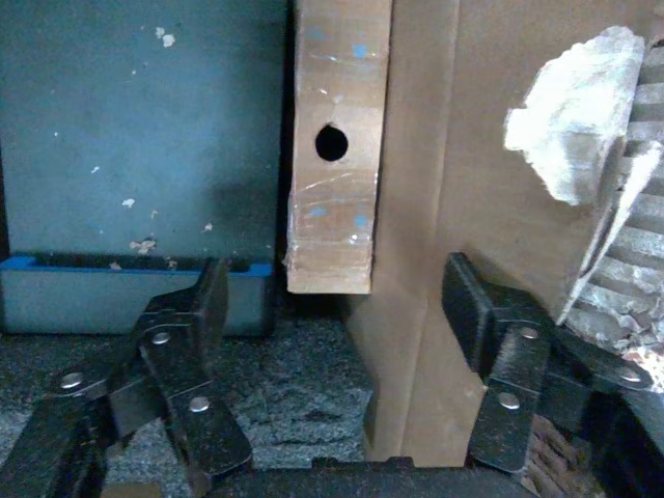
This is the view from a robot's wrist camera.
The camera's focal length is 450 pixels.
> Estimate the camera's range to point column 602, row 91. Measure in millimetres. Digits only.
107
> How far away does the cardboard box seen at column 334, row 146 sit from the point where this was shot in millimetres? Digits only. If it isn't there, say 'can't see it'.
221
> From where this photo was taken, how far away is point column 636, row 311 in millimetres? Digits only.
105
